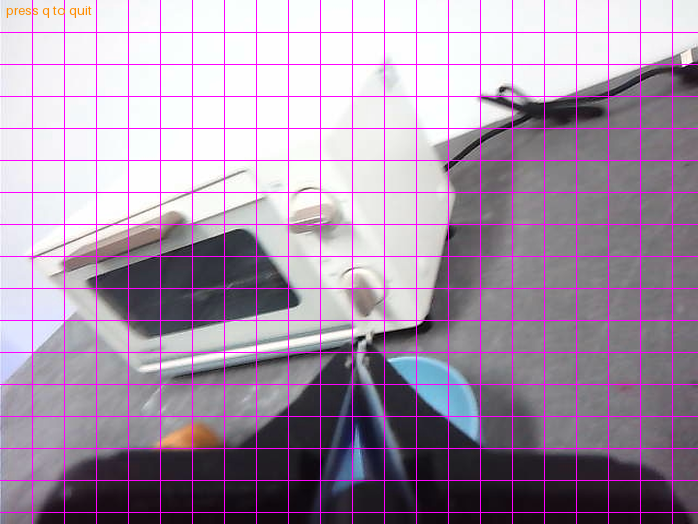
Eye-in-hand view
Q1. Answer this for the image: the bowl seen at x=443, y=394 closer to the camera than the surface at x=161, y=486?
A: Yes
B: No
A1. B

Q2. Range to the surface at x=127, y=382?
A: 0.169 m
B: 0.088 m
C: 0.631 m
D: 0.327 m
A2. C

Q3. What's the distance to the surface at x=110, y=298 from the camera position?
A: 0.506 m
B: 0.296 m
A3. A

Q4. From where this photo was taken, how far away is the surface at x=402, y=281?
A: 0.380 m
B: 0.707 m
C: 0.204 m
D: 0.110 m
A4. A

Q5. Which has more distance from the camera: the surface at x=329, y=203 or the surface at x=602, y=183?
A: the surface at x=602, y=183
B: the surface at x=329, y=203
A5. A

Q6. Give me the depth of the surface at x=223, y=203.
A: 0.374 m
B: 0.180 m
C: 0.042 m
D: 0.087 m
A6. A

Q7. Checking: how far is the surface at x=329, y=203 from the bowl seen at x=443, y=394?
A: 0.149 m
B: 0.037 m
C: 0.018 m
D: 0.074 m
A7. A

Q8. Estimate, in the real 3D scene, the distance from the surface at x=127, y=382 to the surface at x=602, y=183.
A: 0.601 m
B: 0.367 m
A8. A

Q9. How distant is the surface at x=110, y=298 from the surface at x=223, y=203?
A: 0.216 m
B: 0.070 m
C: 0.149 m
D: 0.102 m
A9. A

